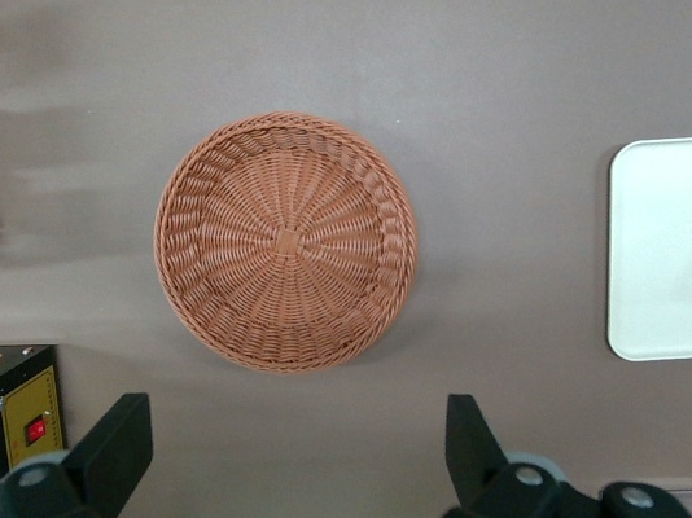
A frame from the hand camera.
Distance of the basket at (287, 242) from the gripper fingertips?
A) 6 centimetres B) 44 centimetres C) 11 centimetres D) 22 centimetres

B)

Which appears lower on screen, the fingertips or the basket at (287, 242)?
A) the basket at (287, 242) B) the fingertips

B)

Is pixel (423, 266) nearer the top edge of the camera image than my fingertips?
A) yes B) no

A)

